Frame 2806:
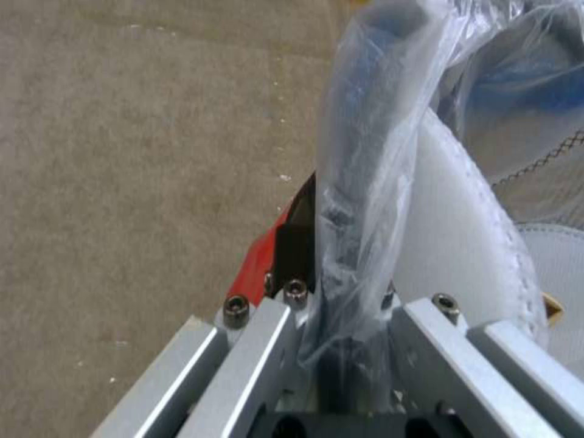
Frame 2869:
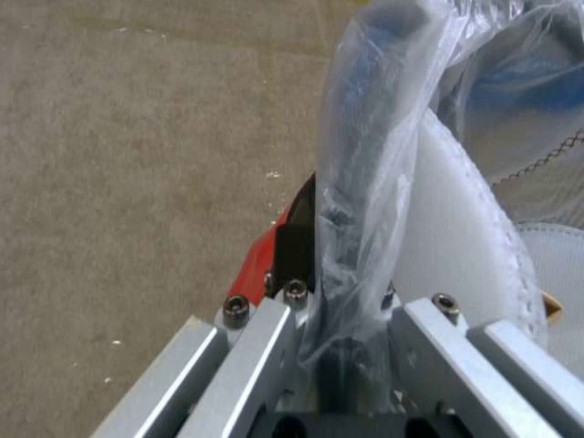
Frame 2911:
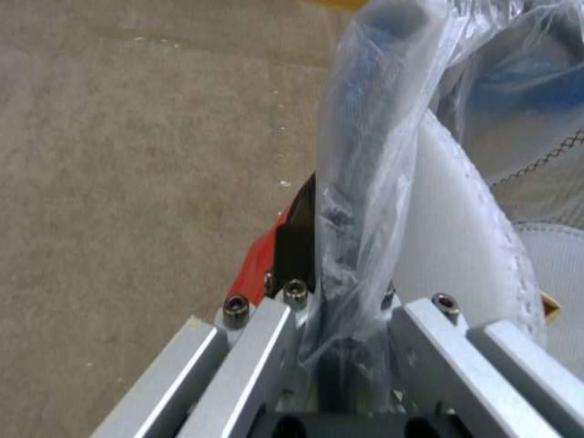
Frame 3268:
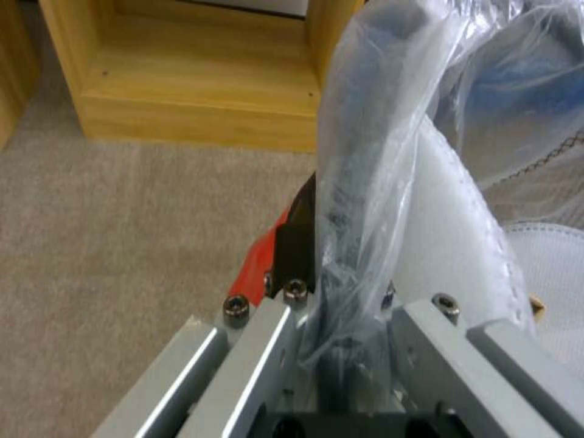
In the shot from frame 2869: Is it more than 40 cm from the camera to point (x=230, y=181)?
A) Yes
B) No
A
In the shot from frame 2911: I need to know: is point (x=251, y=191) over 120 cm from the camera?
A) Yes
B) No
B
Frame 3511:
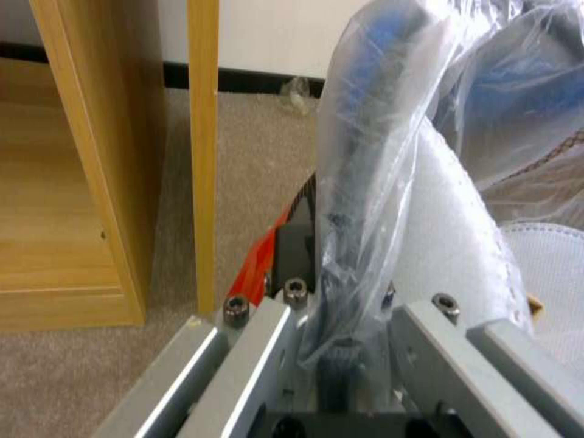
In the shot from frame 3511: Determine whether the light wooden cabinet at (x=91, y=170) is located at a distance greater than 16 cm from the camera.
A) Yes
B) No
A
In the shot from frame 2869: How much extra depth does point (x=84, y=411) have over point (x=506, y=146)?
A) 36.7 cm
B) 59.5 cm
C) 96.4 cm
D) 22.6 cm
D
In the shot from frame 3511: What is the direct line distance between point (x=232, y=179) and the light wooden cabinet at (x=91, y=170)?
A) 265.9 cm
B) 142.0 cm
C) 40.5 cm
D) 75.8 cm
C
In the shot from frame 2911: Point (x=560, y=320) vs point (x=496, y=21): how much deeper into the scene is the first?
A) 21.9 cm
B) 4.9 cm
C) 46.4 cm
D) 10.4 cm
B
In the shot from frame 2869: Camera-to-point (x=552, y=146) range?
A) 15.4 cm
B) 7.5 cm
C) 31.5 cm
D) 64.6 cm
A
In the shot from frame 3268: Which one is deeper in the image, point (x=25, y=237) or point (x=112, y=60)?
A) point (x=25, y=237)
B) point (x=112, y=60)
B
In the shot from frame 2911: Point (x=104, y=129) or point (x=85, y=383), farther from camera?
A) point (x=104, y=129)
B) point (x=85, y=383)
A
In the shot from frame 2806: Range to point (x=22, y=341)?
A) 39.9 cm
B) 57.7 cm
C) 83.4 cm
A
